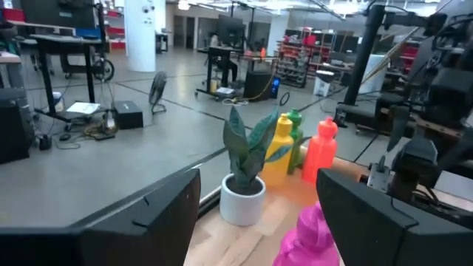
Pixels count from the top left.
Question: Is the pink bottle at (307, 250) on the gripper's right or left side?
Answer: right

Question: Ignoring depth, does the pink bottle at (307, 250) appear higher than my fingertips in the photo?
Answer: no

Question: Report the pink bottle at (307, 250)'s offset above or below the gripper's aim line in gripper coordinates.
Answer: down by 6.4 inches

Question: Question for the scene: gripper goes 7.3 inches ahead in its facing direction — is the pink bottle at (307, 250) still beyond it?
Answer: no

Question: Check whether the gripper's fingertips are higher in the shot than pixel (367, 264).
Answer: yes

